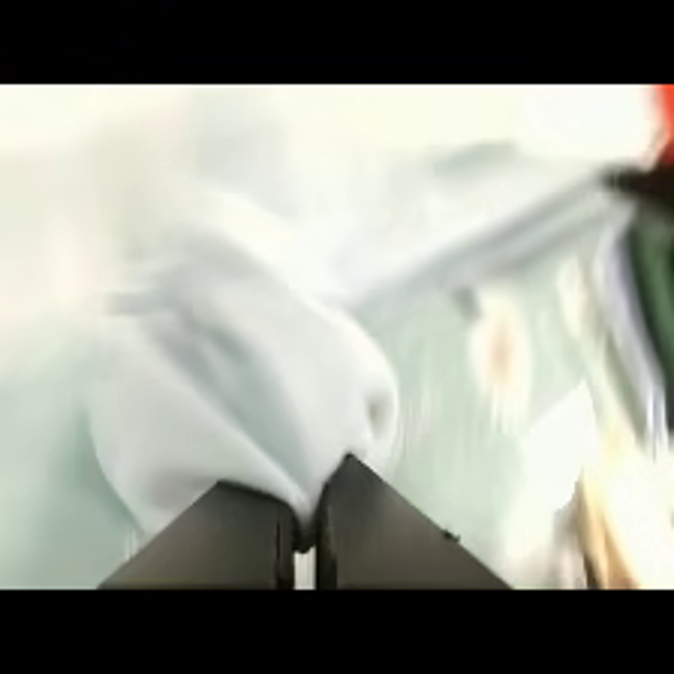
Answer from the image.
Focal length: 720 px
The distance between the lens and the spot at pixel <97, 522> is 388 mm.
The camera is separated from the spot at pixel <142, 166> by 464 mm.
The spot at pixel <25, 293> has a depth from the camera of 404 mm.
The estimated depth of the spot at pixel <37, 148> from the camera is 415 mm.
